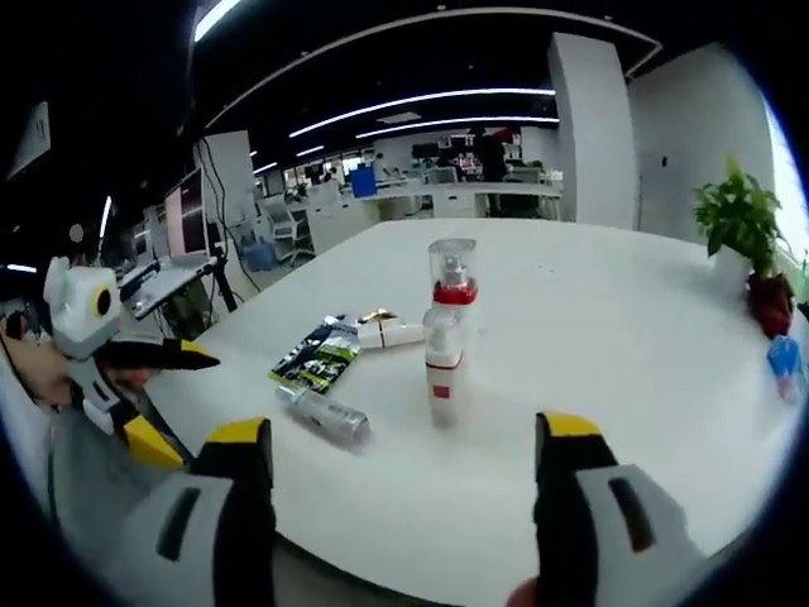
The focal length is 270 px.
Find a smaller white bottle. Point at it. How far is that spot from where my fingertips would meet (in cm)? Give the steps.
Where the fingertips would meet: at (424, 410), depth ≈ 12.8 cm
Smaller white bottle: at (443, 321), depth ≈ 20.4 cm
Ahead = object depth − fingertip depth = 20.4 − 12.8 = 7.6 cm
Right of the fingertips ≈ 2.0 cm
Down from the fingertips ≈ -4.0 cm
Total distance = √(ahead² + right² + down²) = √(7.6² + 2.0² + (-4.0)²) = 8.8 cm
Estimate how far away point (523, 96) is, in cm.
375.0
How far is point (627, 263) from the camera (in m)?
0.515
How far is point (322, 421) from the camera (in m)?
0.242
